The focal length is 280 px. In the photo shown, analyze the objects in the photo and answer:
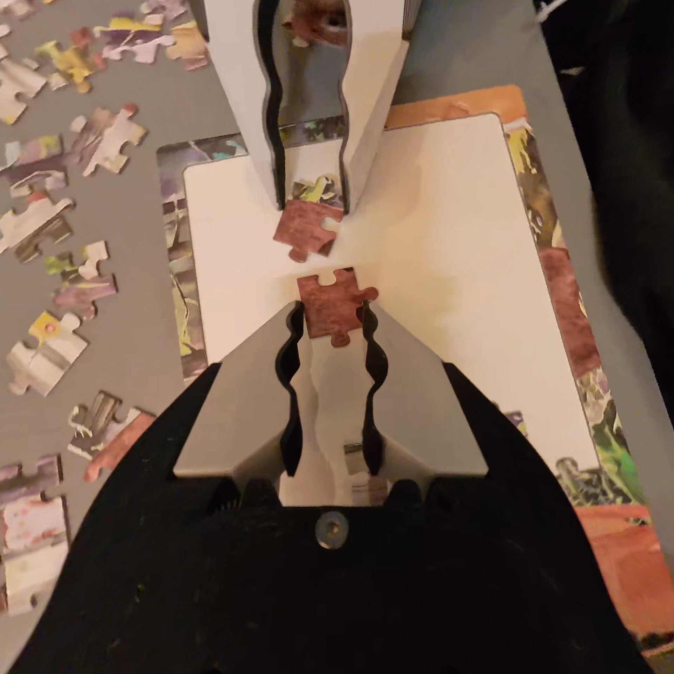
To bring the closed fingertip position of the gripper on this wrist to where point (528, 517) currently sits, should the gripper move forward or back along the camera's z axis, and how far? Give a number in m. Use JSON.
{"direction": "back", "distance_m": 0.097}

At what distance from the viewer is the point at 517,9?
6.83 inches

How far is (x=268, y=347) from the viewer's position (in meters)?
0.10

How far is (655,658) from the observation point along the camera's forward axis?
0.428 ft

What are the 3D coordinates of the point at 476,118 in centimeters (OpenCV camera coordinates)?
(8.2, -12.8, 16.5)

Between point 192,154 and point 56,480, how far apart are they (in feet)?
0.62

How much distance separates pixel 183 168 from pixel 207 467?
17.1 cm

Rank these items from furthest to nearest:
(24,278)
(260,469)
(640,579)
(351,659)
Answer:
(24,278) > (640,579) > (260,469) > (351,659)

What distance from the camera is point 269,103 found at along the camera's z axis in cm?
11.7

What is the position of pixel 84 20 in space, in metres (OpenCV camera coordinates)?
(-0.156, -0.195, 0.174)

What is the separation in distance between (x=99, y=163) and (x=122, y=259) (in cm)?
6.0

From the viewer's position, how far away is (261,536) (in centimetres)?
4.9

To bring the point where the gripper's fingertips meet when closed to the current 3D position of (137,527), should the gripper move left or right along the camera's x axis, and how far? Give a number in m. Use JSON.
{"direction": "left", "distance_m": 0.038}

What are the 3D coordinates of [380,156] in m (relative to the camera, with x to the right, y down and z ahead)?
(0.025, -0.104, 0.163)

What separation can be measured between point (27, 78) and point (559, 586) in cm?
32.1

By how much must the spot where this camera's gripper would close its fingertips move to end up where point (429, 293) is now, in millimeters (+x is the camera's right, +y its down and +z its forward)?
(50, -9, 1)

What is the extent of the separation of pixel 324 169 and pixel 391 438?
0.15 m

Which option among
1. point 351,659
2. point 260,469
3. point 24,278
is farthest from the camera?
point 24,278

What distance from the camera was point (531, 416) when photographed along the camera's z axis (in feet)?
0.48

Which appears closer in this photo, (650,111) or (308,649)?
(308,649)

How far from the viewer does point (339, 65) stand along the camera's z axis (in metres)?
0.17

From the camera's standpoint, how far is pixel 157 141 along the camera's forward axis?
166 millimetres

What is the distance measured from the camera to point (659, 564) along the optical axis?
0.14m

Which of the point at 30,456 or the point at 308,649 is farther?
the point at 30,456

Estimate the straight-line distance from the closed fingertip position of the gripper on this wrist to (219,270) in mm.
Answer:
68

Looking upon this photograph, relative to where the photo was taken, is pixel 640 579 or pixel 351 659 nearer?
pixel 351 659
